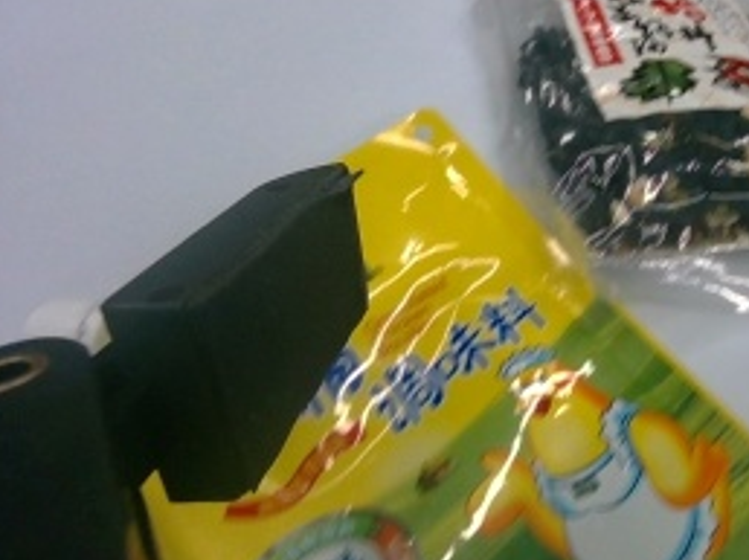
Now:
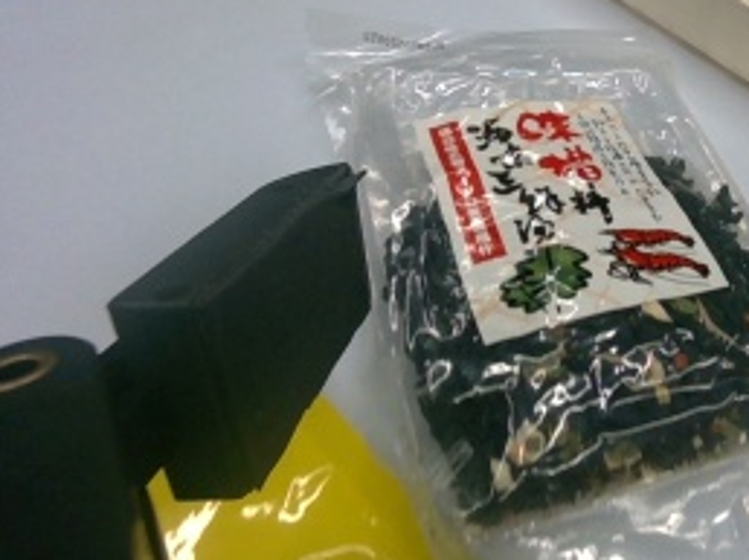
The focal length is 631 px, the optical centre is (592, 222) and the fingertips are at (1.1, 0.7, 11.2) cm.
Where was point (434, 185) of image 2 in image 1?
[561, 10]
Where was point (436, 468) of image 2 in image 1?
[565, 204]
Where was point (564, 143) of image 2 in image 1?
out of view
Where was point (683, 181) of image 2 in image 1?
out of view
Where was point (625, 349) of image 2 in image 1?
[727, 138]
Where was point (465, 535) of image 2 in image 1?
[589, 255]
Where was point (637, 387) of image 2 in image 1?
[736, 166]
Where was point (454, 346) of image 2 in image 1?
[579, 120]
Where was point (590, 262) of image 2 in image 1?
[697, 74]
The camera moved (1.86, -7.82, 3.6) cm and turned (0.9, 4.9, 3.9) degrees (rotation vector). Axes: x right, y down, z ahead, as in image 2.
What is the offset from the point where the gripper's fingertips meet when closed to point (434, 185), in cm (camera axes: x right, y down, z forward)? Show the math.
Same point in image 1: (561, 10)
Lens distortion: small
With the camera's turn undone = (561, 10) rotated by (-0.9, -4.9, -3.9) degrees = (493, 24)
Shift in y = 24 - 185 = -161 px
Pixels from centre = 24 - 222 = -198 px
Depth = (focal length * move down - pixels from centre * move ahead) / shift = (631 * (-7.82) - (-198) * 3.6) / (-161) = (-4934.42 - (-712.8)) / (-161) = -4221.62 / (-161) = 26.2 cm
Right of the camera = (x - centre x) * depth / focal length = (434 - 592) * 26.2 / 631 = -6.6 cm
Down from the camera = (y - centre y) * depth / focal length = (185 - 222) * 26.2 / 631 = -1.5 cm
From the fingertips = (right, down, depth) - fingertips = (-6.6, -1.5, 26.2) - (1.1, 0.7, 11.2) = (-7.7, -2.2, 15.0) cm
Between the fingers? no
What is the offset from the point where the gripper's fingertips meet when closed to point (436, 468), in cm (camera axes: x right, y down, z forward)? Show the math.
Same point in image 1: (565, 204)
Lens distortion: small
With the camera's turn undone = (565, 204) rotated by (-0.9, -4.9, -3.9) degrees = (510, 218)
Shift in y = 218 - 468 = -250 px
Pixels from centre = 218 - 222 = -4 px
Depth = (focal length * move down - pixels from centre * move ahead) / shift = (631 * (-7.82) - (-4) * 3.6) / (-250) = (-4934.42 - (-14.4)) / (-250) = -4920.02 / (-250) = 19.7 cm
Right of the camera = (x - centre x) * depth / focal length = (436 - 592) * 19.7 / 631 = -4.9 cm
Down from the camera = (y - centre y) * depth / focal length = (468 - 222) * 19.7 / 631 = 7.7 cm
From the fingertips = (right, down, depth) - fingertips = (-4.9, 7.7, 19.7) - (1.1, 0.7, 11.2) = (-6.0, 7.0, 8.5) cm
Between the fingers? no
